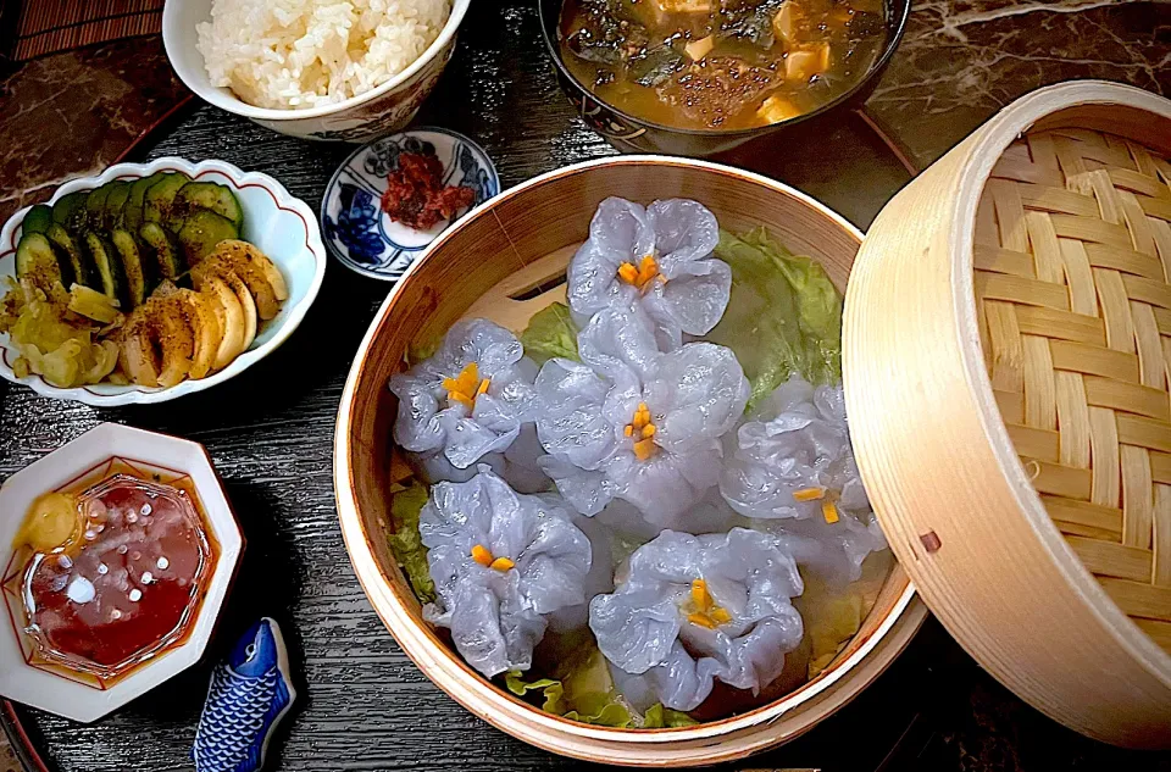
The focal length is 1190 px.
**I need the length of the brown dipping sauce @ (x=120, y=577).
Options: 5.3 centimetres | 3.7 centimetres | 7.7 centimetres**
7.7 centimetres

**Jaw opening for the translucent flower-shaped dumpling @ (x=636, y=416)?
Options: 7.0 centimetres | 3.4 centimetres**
7.0 centimetres

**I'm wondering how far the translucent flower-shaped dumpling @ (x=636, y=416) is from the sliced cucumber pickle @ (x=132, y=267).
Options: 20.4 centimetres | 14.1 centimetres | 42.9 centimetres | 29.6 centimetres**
20.4 centimetres

